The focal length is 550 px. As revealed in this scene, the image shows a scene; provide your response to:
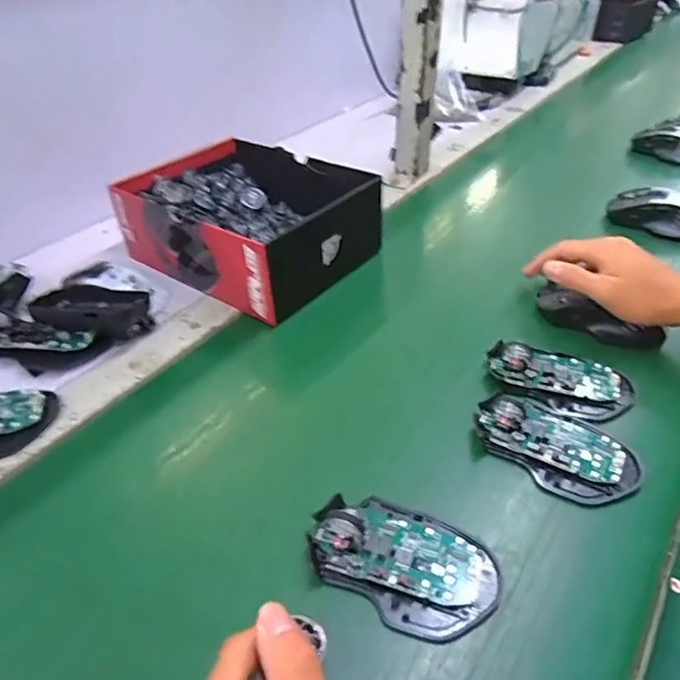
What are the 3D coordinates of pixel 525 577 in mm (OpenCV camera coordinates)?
(114, 147, 337)

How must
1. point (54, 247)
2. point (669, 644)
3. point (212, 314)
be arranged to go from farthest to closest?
point (54, 247) > point (212, 314) > point (669, 644)

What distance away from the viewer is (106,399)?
462 millimetres

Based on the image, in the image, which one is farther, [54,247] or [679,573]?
[54,247]

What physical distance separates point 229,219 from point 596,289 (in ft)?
1.36

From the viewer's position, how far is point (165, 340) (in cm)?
51.8

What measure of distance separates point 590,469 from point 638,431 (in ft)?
0.38

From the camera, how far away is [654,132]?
2.772ft

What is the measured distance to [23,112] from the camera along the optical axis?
789 millimetres

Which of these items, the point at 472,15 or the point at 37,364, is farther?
the point at 472,15

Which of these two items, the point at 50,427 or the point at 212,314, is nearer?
the point at 50,427

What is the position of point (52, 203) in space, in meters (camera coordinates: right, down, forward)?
(-0.455, -0.216, 0.868)

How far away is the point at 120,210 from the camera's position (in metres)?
0.61

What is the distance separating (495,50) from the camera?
1.20 meters

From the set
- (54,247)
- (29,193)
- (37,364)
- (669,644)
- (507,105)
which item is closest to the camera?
(669,644)

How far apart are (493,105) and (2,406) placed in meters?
0.95

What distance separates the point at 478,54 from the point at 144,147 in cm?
77.1

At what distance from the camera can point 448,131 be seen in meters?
0.94

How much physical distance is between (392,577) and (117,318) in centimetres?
31.7

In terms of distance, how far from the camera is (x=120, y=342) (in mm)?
510

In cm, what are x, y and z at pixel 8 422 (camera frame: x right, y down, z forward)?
(-25.9, 6.4, 42.8)

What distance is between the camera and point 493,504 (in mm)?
377

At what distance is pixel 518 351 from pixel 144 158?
0.71 m
